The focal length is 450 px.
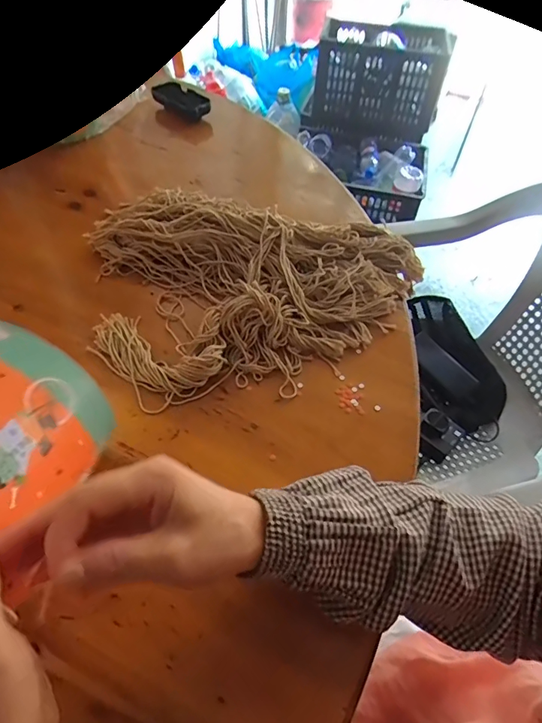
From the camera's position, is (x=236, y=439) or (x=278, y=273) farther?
(x=278, y=273)

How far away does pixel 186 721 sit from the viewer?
0.277m

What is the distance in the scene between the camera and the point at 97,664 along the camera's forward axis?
294 millimetres

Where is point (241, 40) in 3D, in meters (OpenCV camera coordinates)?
(-0.153, -1.658, 2.309)

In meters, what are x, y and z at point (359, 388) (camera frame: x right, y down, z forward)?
(0.085, 0.026, 0.428)

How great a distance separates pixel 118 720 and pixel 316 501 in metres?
0.182

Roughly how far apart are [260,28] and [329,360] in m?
2.454

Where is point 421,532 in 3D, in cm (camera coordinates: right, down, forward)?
(9.4, 10.7, 27.9)

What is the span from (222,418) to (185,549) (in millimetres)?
186

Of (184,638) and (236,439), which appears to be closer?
(184,638)

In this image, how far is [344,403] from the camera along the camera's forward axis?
418 millimetres

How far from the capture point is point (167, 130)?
73.7 centimetres

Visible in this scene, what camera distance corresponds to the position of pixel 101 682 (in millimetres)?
287

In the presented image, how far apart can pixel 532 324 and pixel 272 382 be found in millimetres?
647

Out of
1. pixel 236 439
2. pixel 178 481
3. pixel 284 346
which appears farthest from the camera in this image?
pixel 284 346

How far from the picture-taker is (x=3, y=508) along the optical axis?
0.243 metres

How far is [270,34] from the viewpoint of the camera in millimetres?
2273

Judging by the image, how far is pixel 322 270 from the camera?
489 millimetres

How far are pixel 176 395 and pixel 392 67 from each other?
4.823 feet

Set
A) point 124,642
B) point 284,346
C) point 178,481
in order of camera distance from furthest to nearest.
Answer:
point 284,346
point 124,642
point 178,481

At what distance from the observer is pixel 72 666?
293 millimetres

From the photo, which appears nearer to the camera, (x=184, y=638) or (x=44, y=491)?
(x=44, y=491)

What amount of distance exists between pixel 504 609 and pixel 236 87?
2.198m
